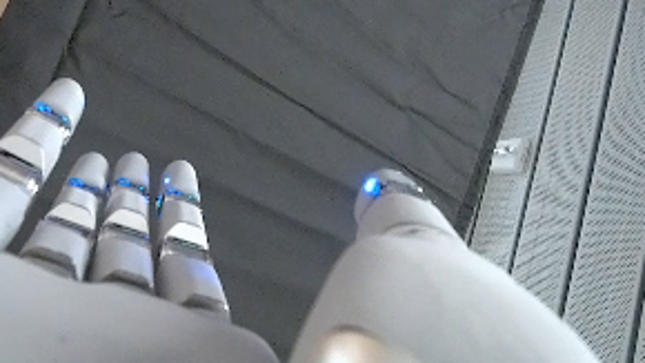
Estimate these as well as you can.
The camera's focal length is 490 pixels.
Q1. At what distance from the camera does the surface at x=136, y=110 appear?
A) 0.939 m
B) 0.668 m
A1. B

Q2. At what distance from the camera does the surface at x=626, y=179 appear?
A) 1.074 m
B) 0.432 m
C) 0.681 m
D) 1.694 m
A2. D

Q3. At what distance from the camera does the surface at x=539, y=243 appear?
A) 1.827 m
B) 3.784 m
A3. A

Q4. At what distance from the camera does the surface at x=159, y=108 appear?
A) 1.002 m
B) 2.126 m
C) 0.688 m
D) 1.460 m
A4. C

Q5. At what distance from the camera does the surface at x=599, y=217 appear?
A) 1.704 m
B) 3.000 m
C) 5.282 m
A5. A

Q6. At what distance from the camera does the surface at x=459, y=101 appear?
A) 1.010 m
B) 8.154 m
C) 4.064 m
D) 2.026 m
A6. A

